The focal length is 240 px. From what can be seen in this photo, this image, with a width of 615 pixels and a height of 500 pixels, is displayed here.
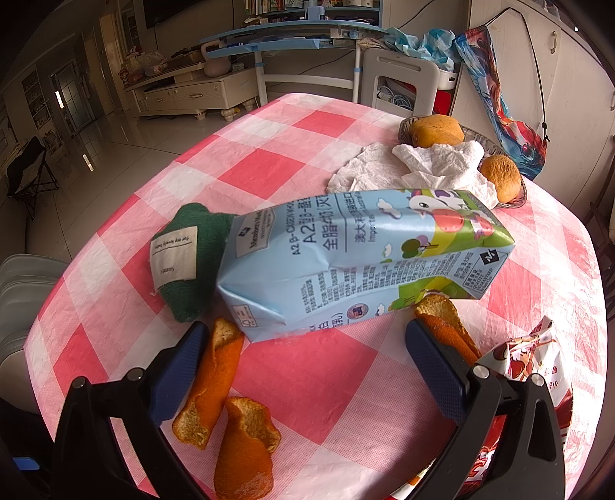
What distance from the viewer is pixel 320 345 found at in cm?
11.1

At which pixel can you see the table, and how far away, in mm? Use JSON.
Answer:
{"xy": [338, 369], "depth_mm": 105}

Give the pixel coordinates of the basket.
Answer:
[515, 200]

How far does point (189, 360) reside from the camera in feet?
0.258

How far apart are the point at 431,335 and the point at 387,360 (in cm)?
2.8

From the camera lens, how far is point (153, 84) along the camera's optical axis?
1.228 m

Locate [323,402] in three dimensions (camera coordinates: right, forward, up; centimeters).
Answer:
(0.7, 9.7, -6.6)

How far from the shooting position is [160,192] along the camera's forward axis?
18.2 cm

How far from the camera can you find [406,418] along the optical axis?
8.9 cm

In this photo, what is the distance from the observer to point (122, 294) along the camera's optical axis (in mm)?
128

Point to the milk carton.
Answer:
(361, 262)

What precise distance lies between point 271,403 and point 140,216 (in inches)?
7.08

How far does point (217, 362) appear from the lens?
0.285ft

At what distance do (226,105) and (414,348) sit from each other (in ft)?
4.637

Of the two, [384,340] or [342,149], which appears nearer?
[384,340]

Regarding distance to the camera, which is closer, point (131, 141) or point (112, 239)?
point (112, 239)

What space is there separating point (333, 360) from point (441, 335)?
0.052 meters

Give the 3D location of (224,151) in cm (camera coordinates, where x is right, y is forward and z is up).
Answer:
(-8.4, 21.2, 11.0)

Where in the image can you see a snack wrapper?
(530, 357)

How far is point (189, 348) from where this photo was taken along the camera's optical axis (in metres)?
0.079

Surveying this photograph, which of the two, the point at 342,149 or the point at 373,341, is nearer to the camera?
the point at 373,341
